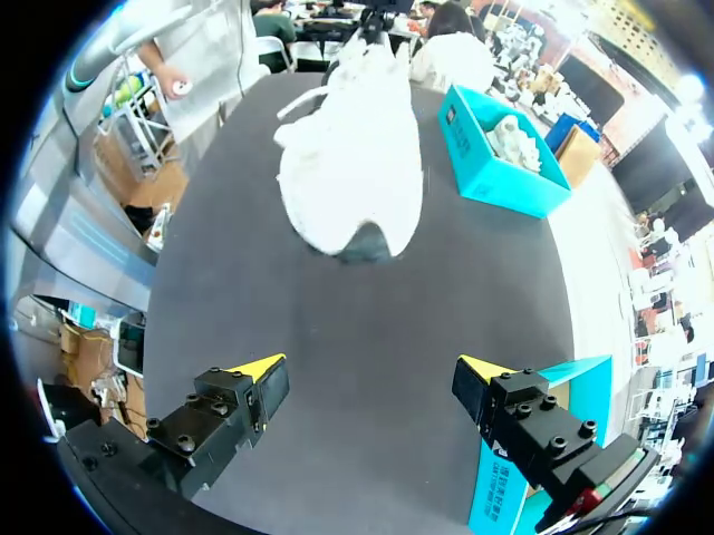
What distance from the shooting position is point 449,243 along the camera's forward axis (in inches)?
17.63

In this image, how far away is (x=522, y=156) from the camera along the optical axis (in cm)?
50.1

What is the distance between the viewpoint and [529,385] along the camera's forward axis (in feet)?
0.216

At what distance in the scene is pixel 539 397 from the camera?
0.207 ft

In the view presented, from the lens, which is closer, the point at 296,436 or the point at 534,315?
the point at 296,436

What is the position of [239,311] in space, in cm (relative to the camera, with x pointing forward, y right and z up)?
(33.6, -21.8, -6.1)

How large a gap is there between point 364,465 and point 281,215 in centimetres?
46.2

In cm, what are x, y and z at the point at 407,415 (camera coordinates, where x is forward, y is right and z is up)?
(32.8, 5.6, -22.8)

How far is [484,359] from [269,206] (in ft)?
1.636

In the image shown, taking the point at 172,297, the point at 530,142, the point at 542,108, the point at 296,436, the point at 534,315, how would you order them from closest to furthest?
the point at 296,436 < the point at 172,297 < the point at 534,315 < the point at 530,142 < the point at 542,108

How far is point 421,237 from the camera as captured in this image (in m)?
0.441

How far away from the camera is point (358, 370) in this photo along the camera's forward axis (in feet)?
1.120

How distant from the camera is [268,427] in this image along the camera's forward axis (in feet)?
0.930

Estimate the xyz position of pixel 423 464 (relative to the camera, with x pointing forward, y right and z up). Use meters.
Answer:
(0.299, 0.087, -0.327)

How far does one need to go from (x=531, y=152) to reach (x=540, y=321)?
47.3cm

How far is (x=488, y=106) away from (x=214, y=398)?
2.894 ft

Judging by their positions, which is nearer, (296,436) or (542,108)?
(296,436)

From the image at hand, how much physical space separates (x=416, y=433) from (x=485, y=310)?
0.259 meters

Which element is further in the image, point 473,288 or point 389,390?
point 473,288

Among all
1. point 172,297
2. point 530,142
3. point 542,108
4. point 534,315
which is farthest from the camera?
point 542,108

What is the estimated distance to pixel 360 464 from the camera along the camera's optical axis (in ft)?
0.940

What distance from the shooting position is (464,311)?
405 mm

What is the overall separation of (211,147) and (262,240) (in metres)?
0.354
